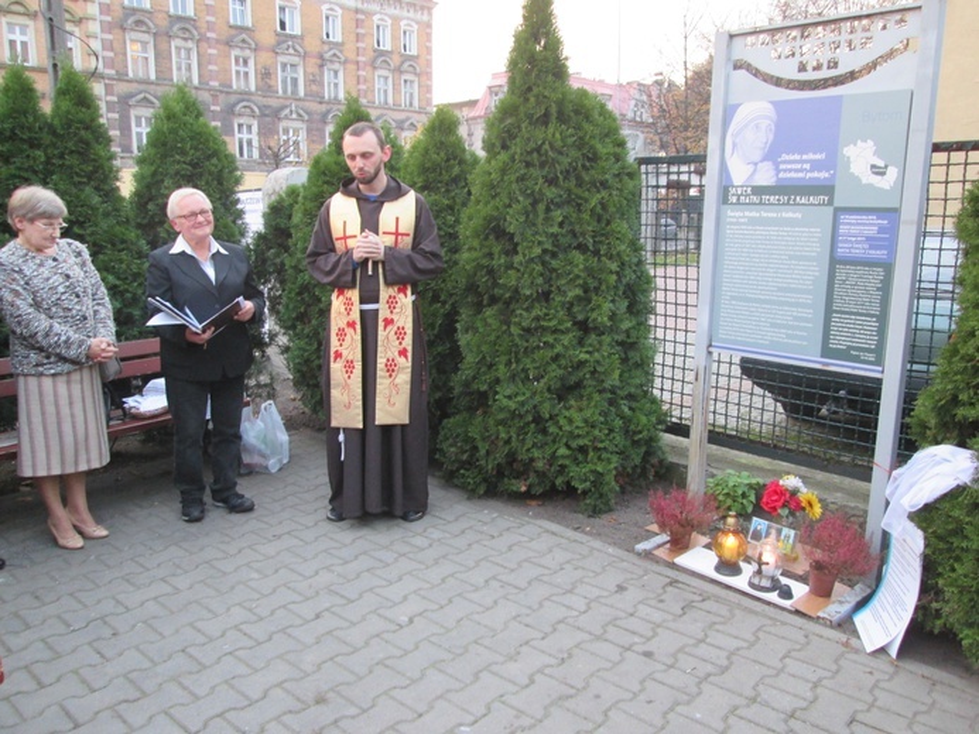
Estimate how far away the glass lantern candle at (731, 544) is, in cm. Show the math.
Edge pixels: (728, 513), (735, 576)
Physical size ~ 30.7 cm
Size in pixels = sqrt((735 - 728)**2 + (576 - 513)**2) = 63 px
Focal length ~ 770 px
Depth = focal length * physical size / size in pixels = 770 * 30.7 / 63 = 375.2 cm
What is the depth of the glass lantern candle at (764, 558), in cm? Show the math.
Edge pixels: (770, 532), (769, 592)
Physical size ~ 27.7 cm
Size in pixels = sqrt((770 - 769)**2 + (592 - 532)**2) = 60 px
Depth = focal length * physical size / size in pixels = 770 * 27.7 / 60 = 355.5 cm
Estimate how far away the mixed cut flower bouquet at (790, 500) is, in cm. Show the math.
Edge pixels: (759, 503), (821, 503)
Physical size ~ 30.9 cm
Size in pixels = 821 - 759 = 62 px
Depth = focal length * physical size / size in pixels = 770 * 30.9 / 62 = 383.8 cm
